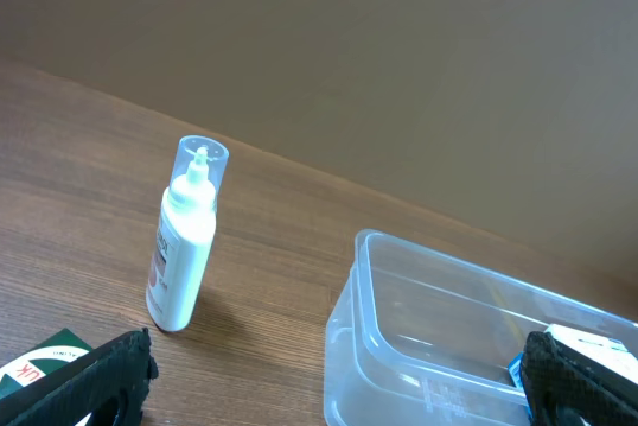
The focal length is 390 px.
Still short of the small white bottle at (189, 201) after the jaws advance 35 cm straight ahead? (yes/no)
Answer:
no
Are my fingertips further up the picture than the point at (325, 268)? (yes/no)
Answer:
no
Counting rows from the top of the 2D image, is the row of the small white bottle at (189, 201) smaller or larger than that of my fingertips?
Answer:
smaller
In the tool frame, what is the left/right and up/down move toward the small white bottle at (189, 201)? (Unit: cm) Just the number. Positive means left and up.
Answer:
(9.2, -2.4)
